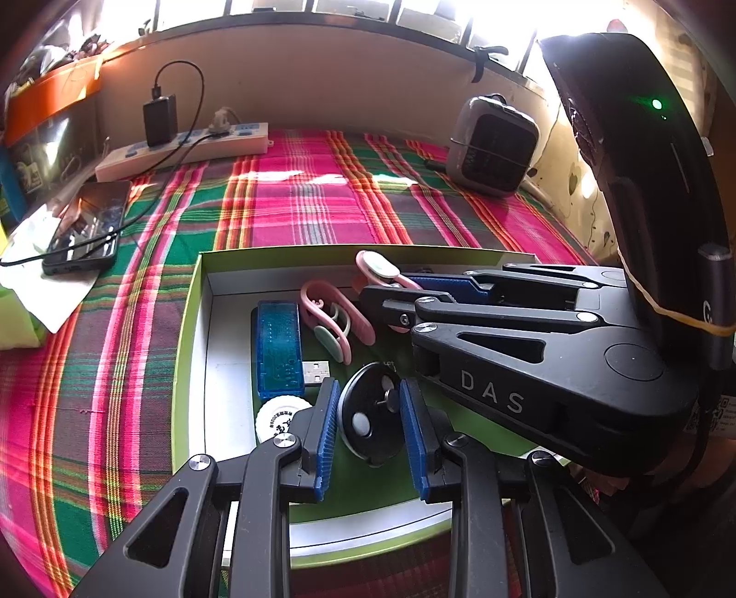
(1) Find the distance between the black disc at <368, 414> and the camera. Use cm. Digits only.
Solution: 10.9
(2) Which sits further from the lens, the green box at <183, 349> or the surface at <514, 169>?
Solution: surface at <514, 169>
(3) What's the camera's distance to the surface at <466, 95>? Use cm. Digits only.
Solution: 39.5
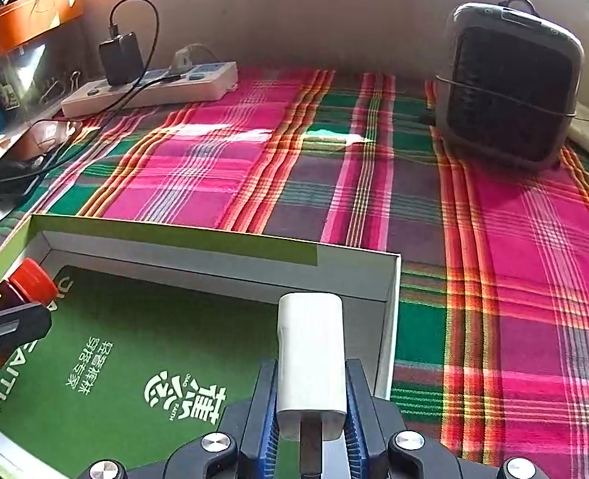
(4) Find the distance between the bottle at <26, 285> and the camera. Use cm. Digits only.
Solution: 15.2
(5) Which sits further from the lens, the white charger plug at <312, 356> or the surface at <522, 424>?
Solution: surface at <522, 424>
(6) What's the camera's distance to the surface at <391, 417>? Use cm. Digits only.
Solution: 8.3
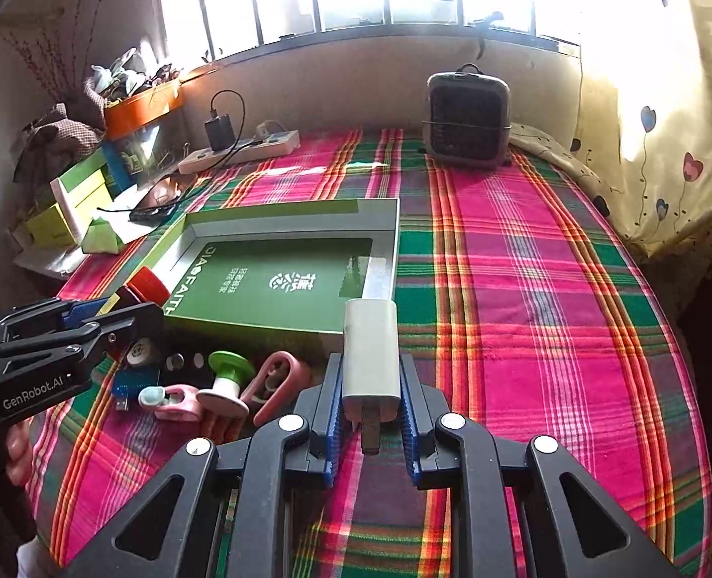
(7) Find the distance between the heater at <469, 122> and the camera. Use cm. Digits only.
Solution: 33.7
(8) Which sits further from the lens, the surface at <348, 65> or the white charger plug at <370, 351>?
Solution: surface at <348, 65>
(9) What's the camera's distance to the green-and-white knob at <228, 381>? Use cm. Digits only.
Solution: 16.6
